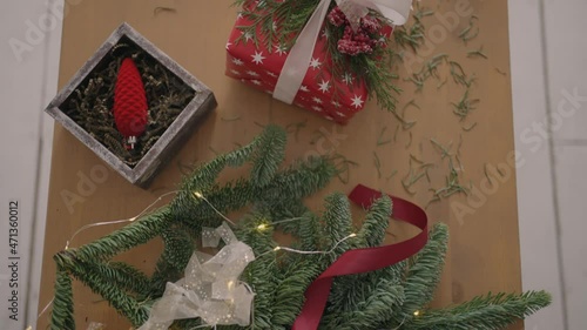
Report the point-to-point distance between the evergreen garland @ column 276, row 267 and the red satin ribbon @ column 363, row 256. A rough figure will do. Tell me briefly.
roughly 10 cm
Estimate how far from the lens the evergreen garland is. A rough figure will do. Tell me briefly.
Looks like 90 cm.
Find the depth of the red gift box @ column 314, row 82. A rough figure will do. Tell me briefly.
Roughly 95 cm.
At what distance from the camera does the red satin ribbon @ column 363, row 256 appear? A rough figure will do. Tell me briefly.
Roughly 88 cm from the viewpoint.
